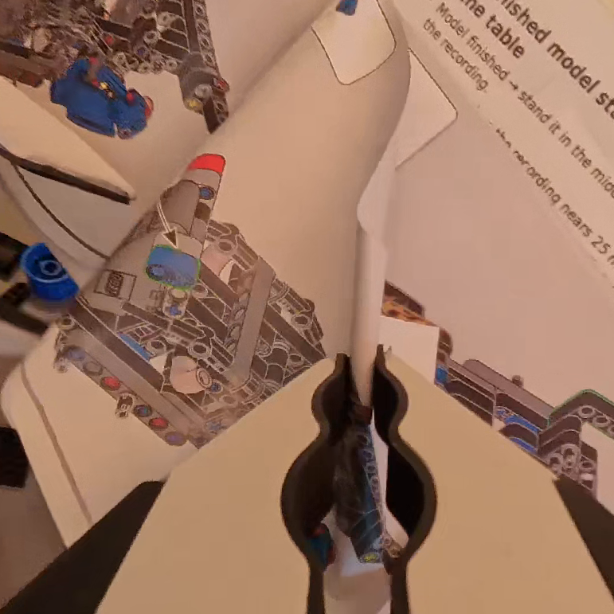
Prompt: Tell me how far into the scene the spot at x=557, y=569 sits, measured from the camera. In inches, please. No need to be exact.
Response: 3in

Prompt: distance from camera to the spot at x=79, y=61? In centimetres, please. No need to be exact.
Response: 24cm

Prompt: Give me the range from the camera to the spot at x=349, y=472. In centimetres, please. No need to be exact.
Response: 14cm

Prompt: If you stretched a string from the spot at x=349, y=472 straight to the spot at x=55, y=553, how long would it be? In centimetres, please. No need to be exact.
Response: 27cm

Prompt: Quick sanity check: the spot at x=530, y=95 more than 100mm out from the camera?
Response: yes

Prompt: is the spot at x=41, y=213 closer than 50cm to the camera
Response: yes

